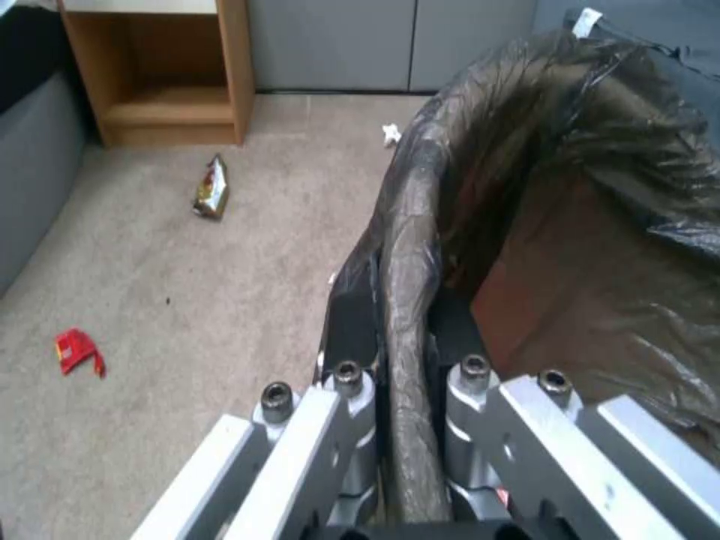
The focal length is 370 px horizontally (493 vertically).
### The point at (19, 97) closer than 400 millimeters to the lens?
no

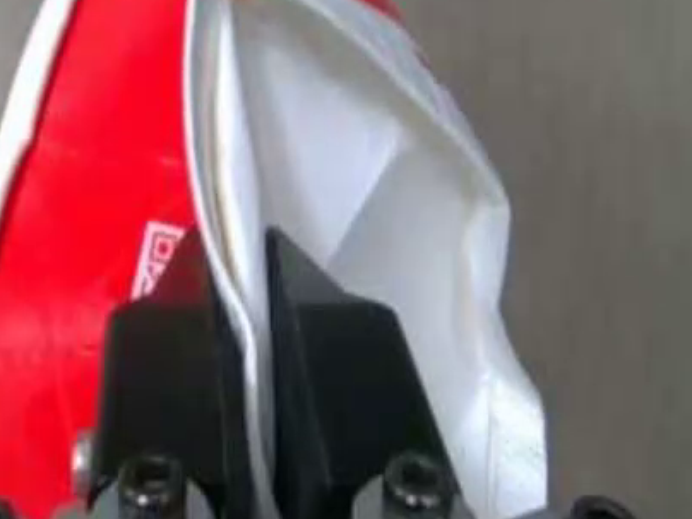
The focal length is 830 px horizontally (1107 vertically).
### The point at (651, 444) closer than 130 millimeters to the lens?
no

